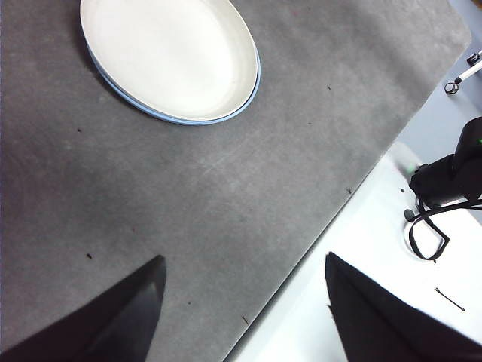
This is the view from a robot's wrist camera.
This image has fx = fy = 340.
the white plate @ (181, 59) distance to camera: 40.9 cm
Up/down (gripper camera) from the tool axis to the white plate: up
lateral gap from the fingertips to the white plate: left by 7.8 cm
